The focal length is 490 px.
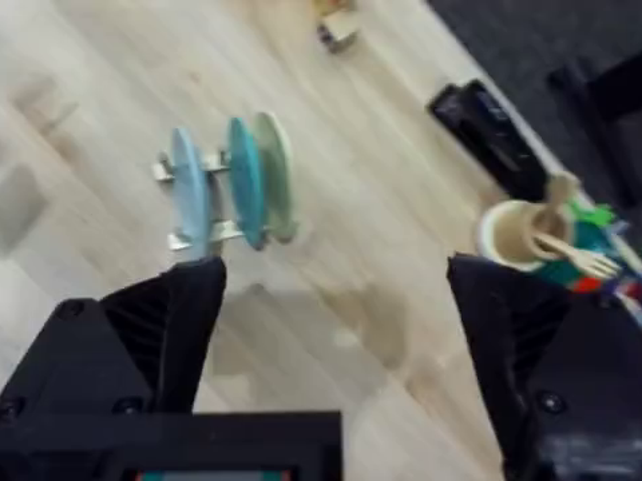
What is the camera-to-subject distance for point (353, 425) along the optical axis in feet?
1.629

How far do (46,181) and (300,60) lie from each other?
27.7 cm

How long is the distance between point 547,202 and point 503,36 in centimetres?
132.1

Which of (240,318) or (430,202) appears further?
(430,202)

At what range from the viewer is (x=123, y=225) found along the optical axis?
1.549 ft

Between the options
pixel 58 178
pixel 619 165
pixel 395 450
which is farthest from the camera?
pixel 619 165

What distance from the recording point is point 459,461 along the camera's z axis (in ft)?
1.687

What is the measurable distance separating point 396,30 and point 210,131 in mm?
238

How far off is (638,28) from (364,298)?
1.782 meters

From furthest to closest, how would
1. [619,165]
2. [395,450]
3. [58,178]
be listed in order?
[619,165], [395,450], [58,178]

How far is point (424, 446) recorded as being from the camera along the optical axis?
0.508m

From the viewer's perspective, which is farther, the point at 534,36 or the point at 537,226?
the point at 534,36

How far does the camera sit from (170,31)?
0.496 m

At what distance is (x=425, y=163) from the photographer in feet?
1.762

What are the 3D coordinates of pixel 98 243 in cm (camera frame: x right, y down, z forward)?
(-20.9, 0.3, 46.6)

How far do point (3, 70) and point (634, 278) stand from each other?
0.659 meters

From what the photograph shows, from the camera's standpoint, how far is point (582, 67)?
1518 millimetres

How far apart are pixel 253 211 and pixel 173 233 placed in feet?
0.389

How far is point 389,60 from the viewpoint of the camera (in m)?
0.539

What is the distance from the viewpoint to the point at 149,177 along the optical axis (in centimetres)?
48.1

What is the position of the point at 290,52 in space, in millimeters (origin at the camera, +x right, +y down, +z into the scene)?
(-32, -200, 518)

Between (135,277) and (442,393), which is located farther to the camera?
(442,393)

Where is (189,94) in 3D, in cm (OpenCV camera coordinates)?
(-13.2, -14.8, 49.4)
